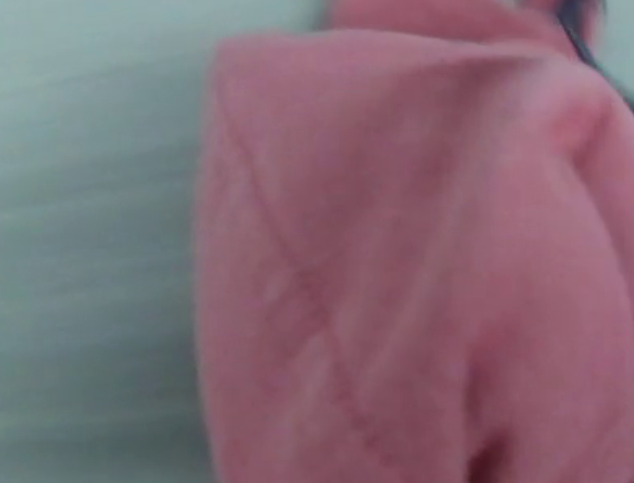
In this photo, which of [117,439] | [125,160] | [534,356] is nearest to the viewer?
[534,356]

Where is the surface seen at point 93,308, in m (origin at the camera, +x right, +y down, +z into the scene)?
(-0.095, 0.027, 0.278)

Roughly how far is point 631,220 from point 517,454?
0.115ft

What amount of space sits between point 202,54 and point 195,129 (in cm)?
3.9

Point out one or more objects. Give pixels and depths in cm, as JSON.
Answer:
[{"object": "red cloth", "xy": [457, 327], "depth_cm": 6.6}]

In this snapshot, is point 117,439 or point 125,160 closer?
point 117,439

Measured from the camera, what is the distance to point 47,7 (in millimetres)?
318

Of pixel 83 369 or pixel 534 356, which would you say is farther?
pixel 83 369

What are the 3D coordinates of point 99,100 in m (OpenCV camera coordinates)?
(-0.102, -0.066, 0.303)

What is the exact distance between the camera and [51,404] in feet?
0.876

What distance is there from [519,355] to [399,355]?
13 mm

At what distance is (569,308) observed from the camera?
0.232 feet

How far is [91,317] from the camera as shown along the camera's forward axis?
0.908 ft

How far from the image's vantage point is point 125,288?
0.280m

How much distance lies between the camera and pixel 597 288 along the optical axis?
7.3 centimetres

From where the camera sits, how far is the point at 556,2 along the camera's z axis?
0.999ft

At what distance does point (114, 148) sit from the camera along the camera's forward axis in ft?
0.972
